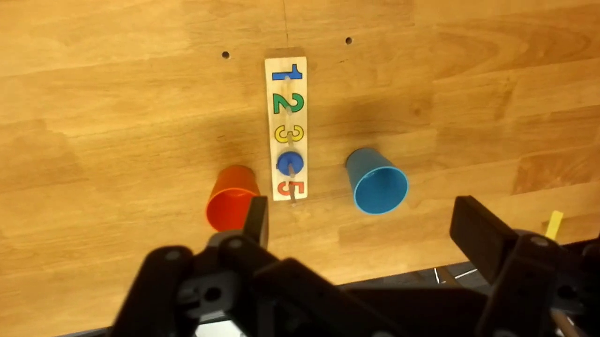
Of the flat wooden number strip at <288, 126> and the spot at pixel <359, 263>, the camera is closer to the flat wooden number strip at <288, 126>.
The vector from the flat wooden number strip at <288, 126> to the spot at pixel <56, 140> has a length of 314 mm.
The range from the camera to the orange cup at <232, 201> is 530 mm.
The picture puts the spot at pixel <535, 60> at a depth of 499 mm.
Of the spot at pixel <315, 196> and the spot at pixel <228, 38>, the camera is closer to the spot at pixel <228, 38>.
